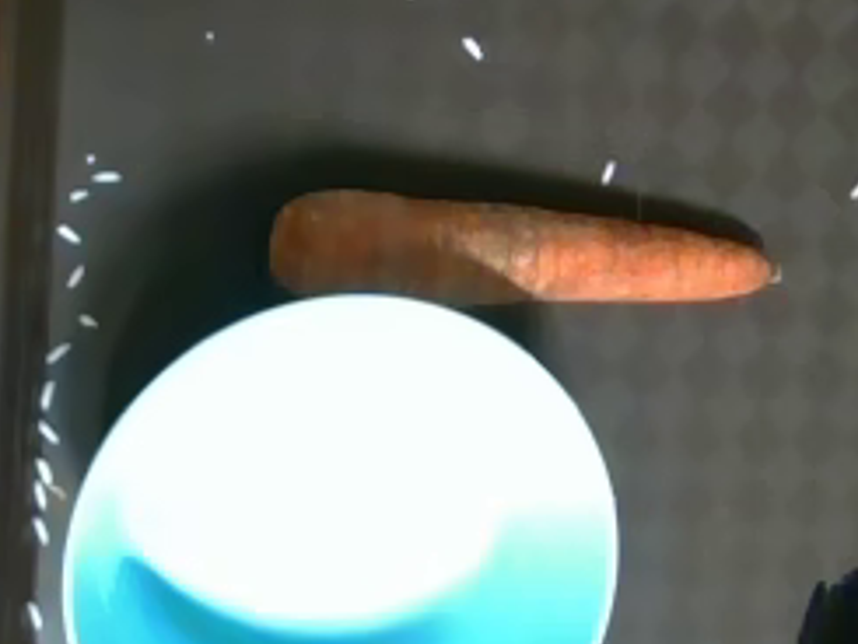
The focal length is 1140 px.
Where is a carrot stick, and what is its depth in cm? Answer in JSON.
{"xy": [362, 239], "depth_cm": 27.5}
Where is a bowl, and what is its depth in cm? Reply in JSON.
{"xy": [344, 544], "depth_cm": 28.3}
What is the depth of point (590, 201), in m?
0.29
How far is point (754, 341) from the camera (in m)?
0.30
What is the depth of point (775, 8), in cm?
29.3
